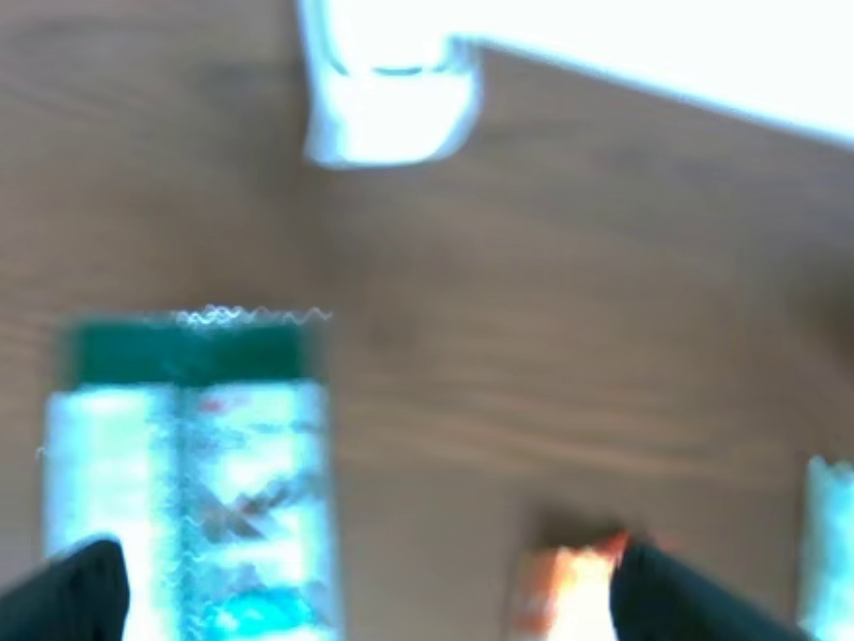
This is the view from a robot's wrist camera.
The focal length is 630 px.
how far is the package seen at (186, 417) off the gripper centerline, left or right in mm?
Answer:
left 99
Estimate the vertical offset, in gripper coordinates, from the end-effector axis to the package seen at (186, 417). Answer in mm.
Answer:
down 117
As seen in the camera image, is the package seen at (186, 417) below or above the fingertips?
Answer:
above
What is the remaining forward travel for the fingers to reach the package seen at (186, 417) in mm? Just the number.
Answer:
228
